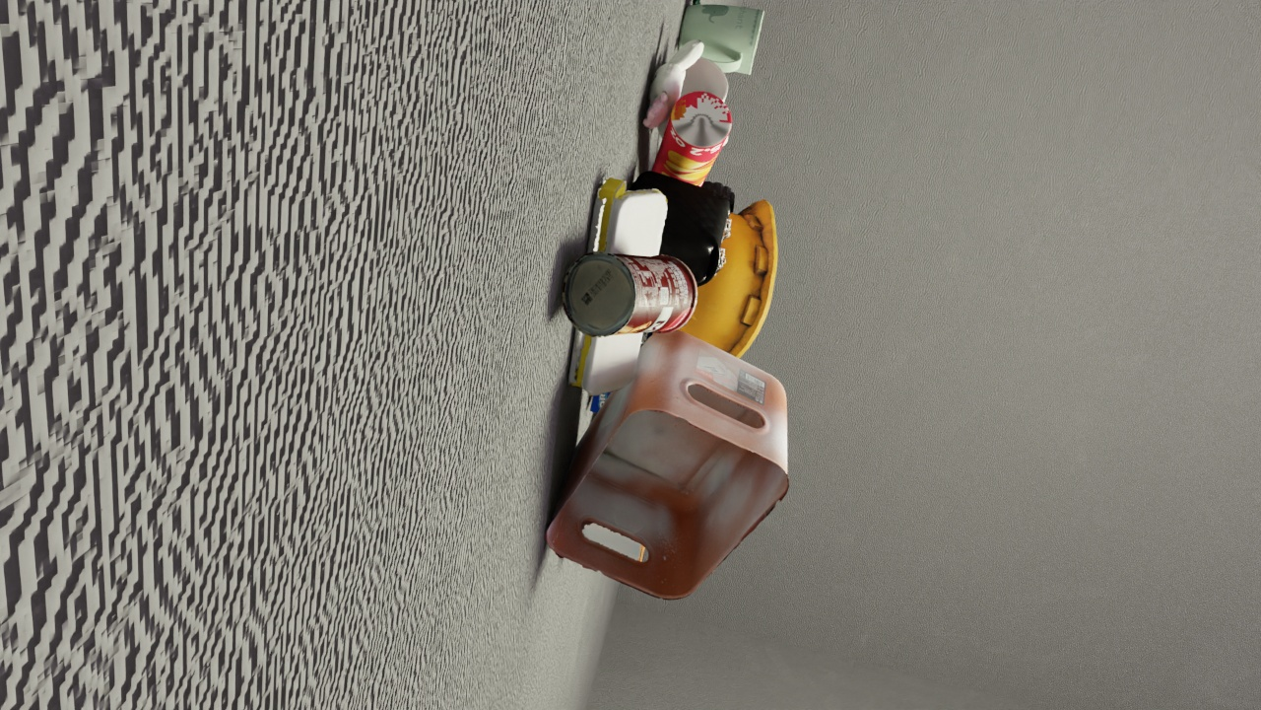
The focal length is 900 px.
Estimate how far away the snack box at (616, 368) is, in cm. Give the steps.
Opposite edges: (593, 338), (593, 414)
Physical size ≈ 10.1 cm
Apparent size = 414 - 338 = 76 px
Distance = focal length * physical size / apparent size = 900 * 10.1 / 76 = 119.6 cm
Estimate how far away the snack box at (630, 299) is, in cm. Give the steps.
Opposite edges: (562, 294), (697, 294)
Physical size ≈ 11.5 cm
Apparent size = 697 - 562 = 135 px
Distance = focal length * physical size / apparent size = 900 * 11.5 / 135 = 76.7 cm
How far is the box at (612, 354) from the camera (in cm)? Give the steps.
Opposite edges: (623, 181), (589, 395)
Physical size ≈ 20.6 cm
Apparent size = sqrt((623 - 589)^2 + (395 - 181)^2) = 217 px
Distance = focal length * physical size / apparent size = 900 * 20.6 / 217 = 85.4 cm
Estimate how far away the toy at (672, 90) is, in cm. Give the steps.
Opposite edges: (694, 40), (646, 128)
Physical size ≈ 11.3 cm
Apparent size = sqrt((694 - 646)^2 + (128 - 40)^2) = 100 px
Distance = focal length * physical size / apparent size = 900 * 11.3 / 100 = 101.7 cm
